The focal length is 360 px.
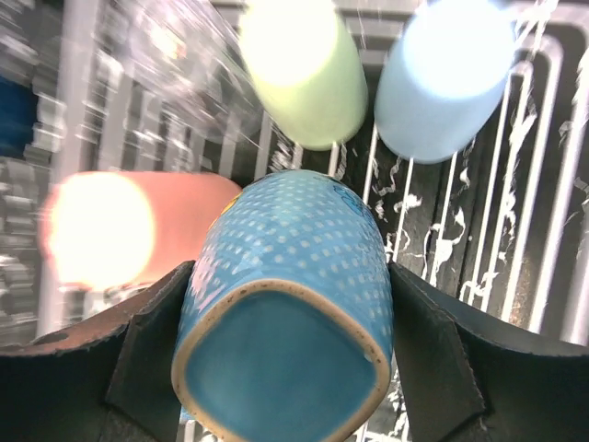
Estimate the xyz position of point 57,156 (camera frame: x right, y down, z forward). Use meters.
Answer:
(-0.240, -0.069, 0.355)

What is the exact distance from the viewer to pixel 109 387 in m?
0.073

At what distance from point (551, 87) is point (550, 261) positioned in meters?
0.138

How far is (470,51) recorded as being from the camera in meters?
0.168

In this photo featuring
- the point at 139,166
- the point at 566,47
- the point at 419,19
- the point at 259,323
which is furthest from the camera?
the point at 139,166

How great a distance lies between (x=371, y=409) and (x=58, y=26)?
433 millimetres

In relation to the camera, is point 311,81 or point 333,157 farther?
point 333,157

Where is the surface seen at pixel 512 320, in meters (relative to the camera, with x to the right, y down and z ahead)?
(0.176, 0.079, 0.293)

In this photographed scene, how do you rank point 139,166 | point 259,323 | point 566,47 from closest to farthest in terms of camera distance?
1. point 259,323
2. point 566,47
3. point 139,166

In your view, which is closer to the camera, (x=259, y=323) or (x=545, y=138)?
(x=259, y=323)

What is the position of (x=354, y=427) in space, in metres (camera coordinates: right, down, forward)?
(0.015, 0.055, 0.097)

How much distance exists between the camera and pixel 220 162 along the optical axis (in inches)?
12.89

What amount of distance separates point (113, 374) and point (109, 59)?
0.357 meters

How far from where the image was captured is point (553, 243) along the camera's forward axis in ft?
0.936

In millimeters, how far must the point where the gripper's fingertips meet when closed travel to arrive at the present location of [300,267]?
56

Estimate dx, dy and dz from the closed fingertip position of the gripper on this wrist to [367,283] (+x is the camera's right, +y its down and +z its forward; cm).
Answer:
(2.2, -0.2, -4.4)

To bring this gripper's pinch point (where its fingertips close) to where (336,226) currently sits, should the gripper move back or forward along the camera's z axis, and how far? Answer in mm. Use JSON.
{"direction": "back", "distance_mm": 33}

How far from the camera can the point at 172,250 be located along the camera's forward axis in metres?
0.196

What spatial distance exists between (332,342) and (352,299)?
0.039 feet

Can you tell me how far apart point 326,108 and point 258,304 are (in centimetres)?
16.2

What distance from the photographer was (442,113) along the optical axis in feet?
0.619

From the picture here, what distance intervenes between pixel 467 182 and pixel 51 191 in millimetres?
393

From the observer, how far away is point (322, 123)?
241 millimetres

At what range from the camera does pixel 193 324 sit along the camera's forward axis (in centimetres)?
9.1

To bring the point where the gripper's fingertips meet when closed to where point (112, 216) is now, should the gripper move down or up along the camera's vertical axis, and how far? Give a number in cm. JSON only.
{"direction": "up", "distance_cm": 2.3}

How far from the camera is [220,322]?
0.090 metres

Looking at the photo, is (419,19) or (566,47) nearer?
(419,19)
